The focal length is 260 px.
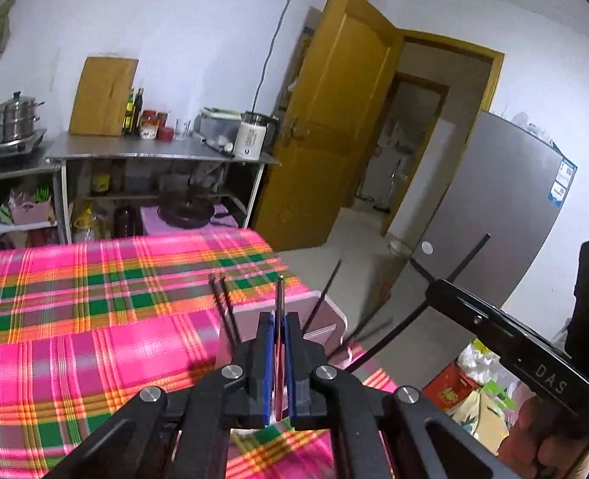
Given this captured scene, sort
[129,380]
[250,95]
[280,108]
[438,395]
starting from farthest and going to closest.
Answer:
[280,108]
[250,95]
[438,395]
[129,380]

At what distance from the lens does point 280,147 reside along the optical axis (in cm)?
146.6

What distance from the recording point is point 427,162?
2.595m

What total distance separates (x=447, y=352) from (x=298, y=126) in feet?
4.780

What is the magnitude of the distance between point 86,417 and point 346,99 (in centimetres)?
186.7

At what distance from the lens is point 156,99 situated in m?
1.193

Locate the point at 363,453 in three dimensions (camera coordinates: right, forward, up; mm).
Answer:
(17, 45, -50)

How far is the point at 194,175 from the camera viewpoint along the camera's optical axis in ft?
4.837

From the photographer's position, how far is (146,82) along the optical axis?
109.6cm

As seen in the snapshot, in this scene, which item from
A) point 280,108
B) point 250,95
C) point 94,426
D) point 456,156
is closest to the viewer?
point 94,426

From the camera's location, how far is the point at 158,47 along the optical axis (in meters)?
1.017

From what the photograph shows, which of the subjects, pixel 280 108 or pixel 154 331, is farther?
pixel 280 108

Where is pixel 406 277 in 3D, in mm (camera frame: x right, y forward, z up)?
(533, 1166, -176)

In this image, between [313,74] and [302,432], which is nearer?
[302,432]

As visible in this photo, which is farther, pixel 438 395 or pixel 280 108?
pixel 280 108

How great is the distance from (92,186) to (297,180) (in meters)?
1.268

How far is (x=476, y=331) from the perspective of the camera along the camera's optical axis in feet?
0.377

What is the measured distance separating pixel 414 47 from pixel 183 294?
352.4 cm

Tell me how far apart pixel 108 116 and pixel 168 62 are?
44.7 cm

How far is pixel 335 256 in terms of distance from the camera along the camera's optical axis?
2269mm

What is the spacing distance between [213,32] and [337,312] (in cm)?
162.3

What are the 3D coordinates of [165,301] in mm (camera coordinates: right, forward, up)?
(-222, 406, -106)

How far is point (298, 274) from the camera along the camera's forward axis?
185.6cm
